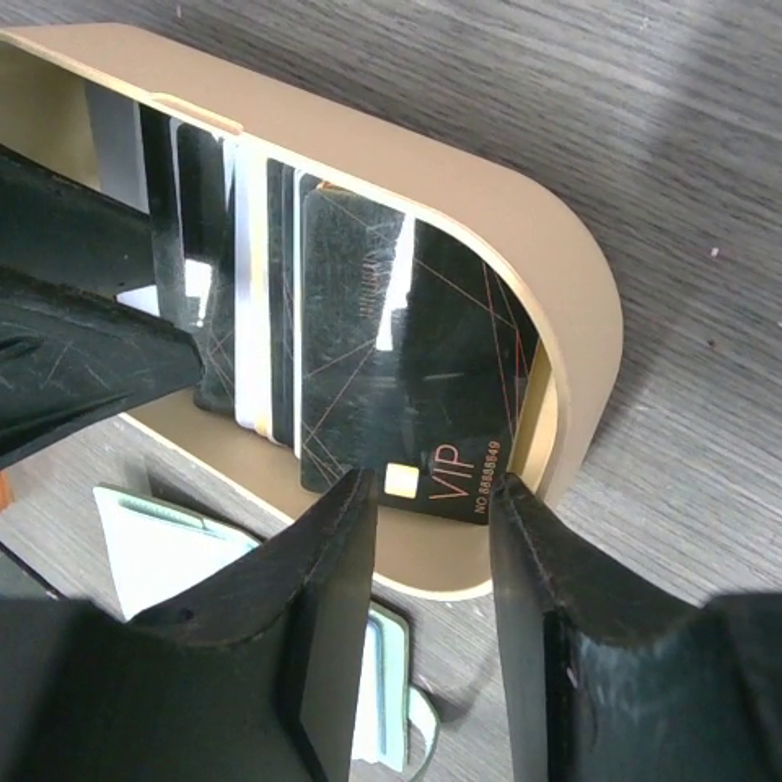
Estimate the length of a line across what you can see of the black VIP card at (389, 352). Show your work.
Actual size ≈ 5.7 cm
Edge pixels: (301, 335), (527, 379)
Size in the image = √((527 - 301)² + (379 - 335)²) = 230 px
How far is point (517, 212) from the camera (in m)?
0.133
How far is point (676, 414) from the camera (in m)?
0.166
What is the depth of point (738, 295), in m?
0.146
